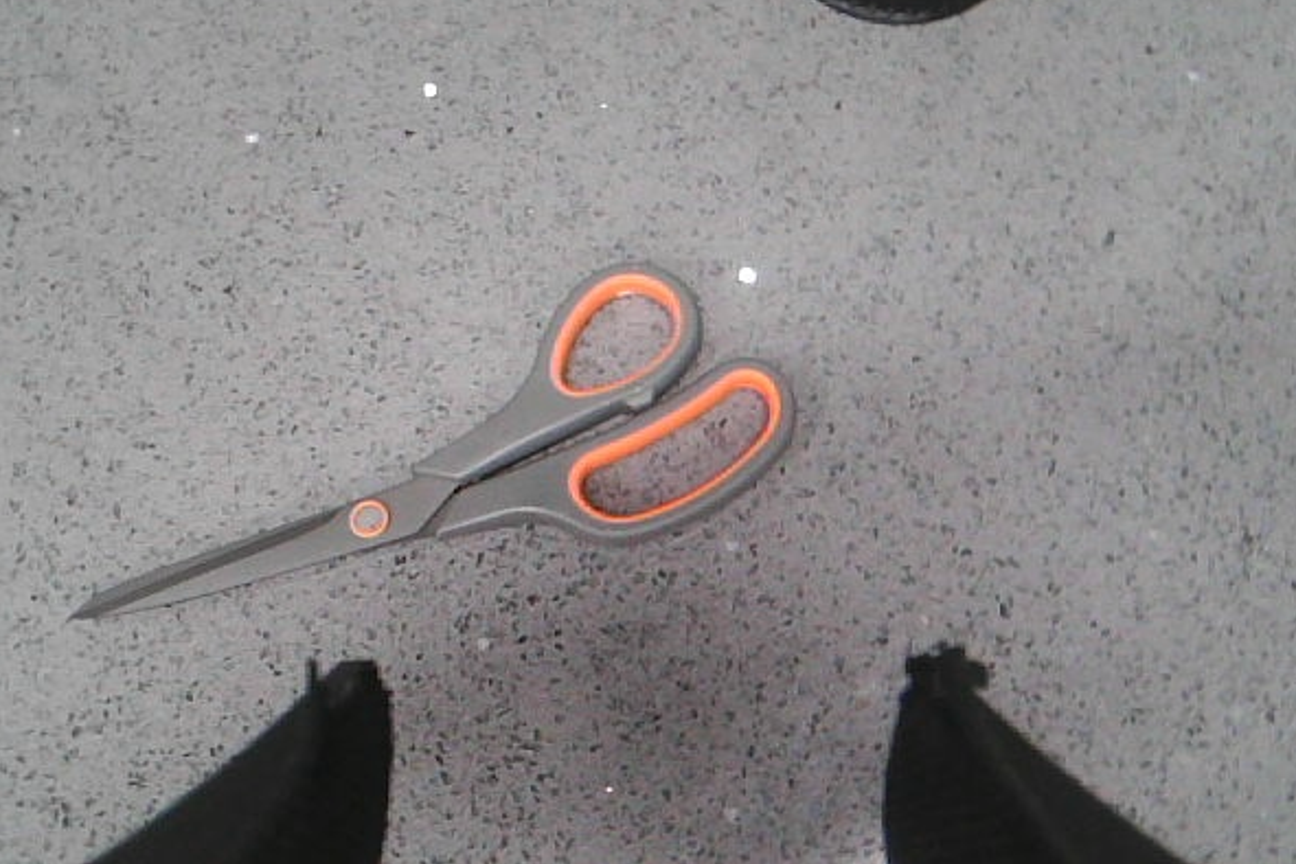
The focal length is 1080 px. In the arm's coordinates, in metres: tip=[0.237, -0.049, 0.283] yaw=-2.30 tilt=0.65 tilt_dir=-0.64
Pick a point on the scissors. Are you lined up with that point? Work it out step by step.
Scissors: pixel (461, 490)
Spot straight below the gripper: (665, 752)
Gap right in the picture ~ -0.058 m
Gap up in the picture ~ 0.068 m
Picture right, in the arm's axes = (cos(yaw), sin(yaw)) = (cos(-2.30), sin(-2.30)) = (-0.666, -0.746)
Picture up, in the arm's axes = (-sin(yaw), cos(yaw)) = (0.746, -0.666)
Move = gap right * picture right + gap up * picture up = -0.058 * (-0.666, -0.746) + 0.068 * (0.746, -0.666) = (0.089, -0.002) m
Target = tip + move = (0.237, -0.049) + (0.089, -0.002) = (0.326, -0.051) m
Distance to move = sqrt(0.089**2 + (-0.002)**2) = 0.089 m
Lined up (within 0.02 m)? 0.089 >= 0.02, so no
